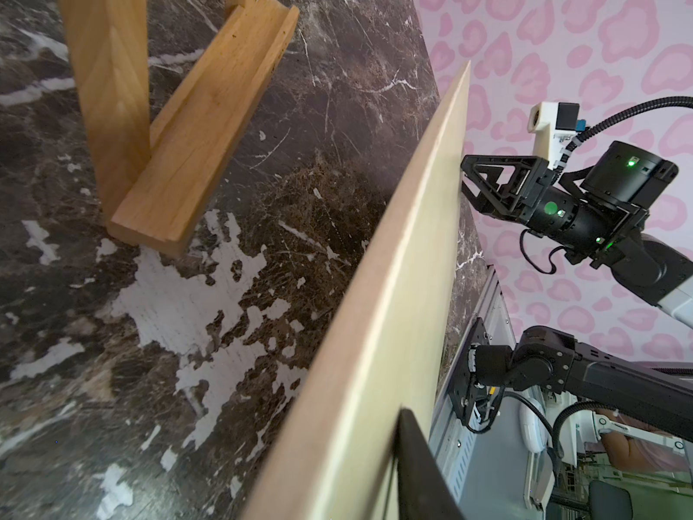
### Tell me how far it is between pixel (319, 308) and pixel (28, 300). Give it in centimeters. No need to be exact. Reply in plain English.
Taking depth into account, pixel (319, 308) and pixel (28, 300) are 17 cm apart.

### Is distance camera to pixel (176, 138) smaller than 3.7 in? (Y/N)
N

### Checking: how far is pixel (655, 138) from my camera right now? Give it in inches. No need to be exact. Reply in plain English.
Relative to the camera, pixel (655, 138) sits at a depth of 20 in.

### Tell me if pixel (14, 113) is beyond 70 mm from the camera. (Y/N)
Y

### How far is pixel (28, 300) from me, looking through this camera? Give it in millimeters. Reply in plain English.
Measured from the camera, pixel (28, 300) is 133 mm away.

